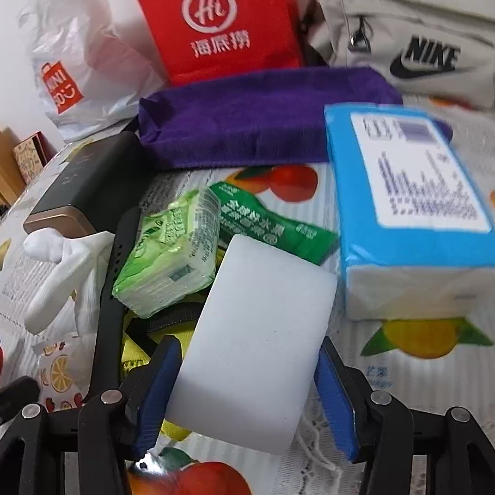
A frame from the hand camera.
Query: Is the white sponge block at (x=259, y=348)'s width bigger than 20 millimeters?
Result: Yes.
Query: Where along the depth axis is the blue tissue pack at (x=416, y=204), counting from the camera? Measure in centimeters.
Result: 12 centimeters.
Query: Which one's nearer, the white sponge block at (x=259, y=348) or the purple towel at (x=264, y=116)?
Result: The white sponge block.
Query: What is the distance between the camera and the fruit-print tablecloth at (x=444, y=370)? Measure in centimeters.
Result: 12 centimeters.
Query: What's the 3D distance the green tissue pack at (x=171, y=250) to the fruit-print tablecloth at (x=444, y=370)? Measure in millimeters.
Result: 154 millimeters.
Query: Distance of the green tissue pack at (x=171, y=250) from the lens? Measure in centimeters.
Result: 12 centimeters.
